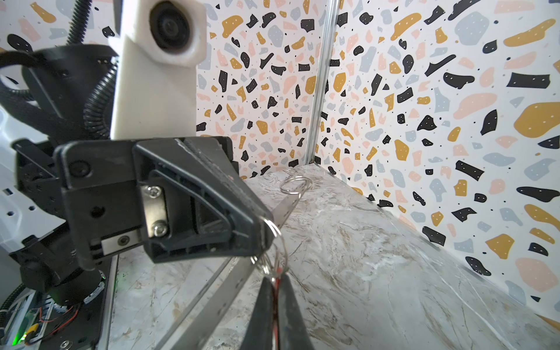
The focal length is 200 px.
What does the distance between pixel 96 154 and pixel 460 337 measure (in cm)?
56.2

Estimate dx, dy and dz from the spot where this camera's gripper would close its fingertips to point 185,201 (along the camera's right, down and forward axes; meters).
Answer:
(-0.048, -0.036, 0.012)

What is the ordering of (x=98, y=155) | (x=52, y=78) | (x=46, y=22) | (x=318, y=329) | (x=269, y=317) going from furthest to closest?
(x=46, y=22), (x=318, y=329), (x=52, y=78), (x=98, y=155), (x=269, y=317)

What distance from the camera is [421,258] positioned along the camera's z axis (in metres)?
0.490

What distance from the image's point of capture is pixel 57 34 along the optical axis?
1.405 feet

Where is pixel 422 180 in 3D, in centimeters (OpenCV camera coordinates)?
(42.1, 1.8, 56.2)

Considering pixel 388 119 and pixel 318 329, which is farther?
pixel 388 119

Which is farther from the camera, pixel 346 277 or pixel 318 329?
pixel 346 277

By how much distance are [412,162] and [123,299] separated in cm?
75.8

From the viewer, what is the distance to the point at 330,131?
2.714ft

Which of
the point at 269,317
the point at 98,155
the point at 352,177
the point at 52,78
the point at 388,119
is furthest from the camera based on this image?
the point at 352,177

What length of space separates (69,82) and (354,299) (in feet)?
1.614

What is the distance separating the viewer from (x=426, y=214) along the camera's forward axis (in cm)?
56.6

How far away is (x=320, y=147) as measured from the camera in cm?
89.2

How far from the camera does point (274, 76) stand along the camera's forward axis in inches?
28.21

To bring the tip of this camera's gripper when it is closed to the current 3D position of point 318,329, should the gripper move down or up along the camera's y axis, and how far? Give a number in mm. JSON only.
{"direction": "down", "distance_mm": 206}

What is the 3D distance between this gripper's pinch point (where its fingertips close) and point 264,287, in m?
0.013

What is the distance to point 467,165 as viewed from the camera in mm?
474

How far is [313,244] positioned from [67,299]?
0.473 m

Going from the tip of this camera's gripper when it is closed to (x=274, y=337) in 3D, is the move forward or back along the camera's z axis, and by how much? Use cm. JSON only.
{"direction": "back", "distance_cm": 2.5}

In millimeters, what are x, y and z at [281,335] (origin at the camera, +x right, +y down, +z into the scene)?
(2, 48, 62)

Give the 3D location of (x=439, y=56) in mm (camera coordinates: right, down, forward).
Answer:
(404, -269, 483)

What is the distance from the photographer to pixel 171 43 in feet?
0.342

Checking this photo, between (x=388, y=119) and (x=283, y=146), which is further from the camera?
(x=283, y=146)

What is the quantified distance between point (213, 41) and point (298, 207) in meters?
0.537

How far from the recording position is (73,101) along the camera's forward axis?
0.452 ft

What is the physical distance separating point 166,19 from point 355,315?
46.4 centimetres
